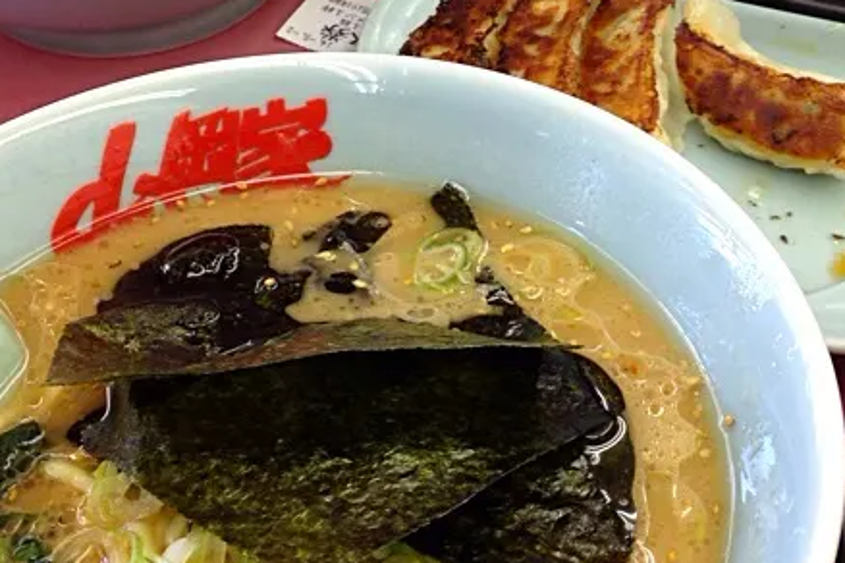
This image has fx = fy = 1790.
<question>Tell me how far into the scene the nori seaweed sheet at [438, 461] sits, measured from the camera. A rough figure will do. Write numbers in words.</question>
<answer>Thirty-five centimetres.</answer>
